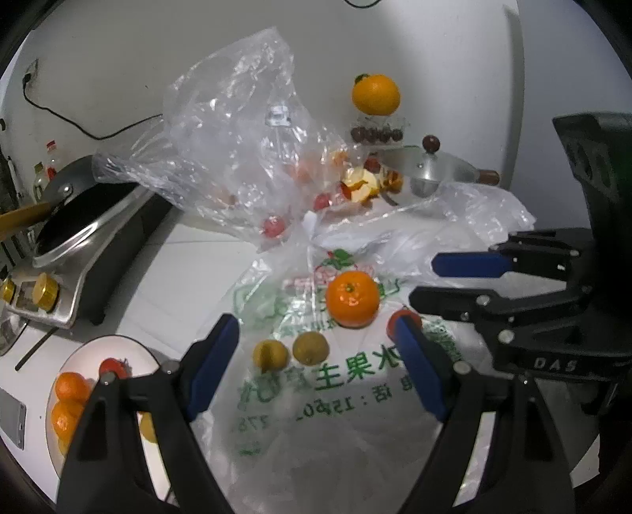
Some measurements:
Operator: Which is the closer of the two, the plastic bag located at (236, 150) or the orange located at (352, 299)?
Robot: orange
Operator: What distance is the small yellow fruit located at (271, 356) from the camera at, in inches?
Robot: 6.4
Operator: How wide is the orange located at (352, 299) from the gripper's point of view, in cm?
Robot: 4.3
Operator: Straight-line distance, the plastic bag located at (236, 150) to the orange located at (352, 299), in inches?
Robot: 8.3
